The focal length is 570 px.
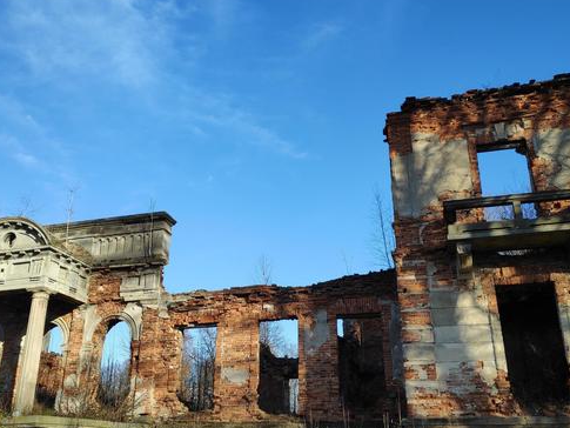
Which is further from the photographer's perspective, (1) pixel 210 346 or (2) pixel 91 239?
(1) pixel 210 346

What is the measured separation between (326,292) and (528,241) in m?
5.48

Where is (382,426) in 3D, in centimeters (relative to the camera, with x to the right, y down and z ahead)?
(218, 474, 1245)

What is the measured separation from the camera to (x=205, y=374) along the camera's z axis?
28832mm

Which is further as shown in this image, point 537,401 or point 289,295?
point 289,295

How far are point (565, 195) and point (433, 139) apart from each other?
318 cm

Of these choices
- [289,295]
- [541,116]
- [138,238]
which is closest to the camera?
[541,116]

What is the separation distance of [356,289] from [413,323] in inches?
134

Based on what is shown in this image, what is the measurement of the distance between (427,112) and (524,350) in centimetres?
655

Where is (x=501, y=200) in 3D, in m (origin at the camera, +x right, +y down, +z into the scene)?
(4.25, -0.26, 11.16)

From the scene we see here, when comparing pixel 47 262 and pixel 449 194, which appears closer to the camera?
pixel 449 194

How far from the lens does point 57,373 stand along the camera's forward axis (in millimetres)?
20674

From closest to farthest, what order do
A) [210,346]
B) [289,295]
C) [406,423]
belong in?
[406,423]
[289,295]
[210,346]

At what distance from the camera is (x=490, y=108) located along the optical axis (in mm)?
12895

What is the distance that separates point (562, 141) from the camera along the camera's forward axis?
12313 mm

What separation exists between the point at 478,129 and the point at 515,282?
3.62 metres

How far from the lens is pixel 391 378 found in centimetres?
1324

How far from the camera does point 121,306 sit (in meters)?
17.1

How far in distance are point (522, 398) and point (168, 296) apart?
32.8 ft

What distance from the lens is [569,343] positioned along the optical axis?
10704mm

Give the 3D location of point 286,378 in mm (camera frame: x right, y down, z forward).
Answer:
(40, 5482, 18699)

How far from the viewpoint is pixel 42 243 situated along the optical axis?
16860mm

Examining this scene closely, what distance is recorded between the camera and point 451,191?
12.4 meters
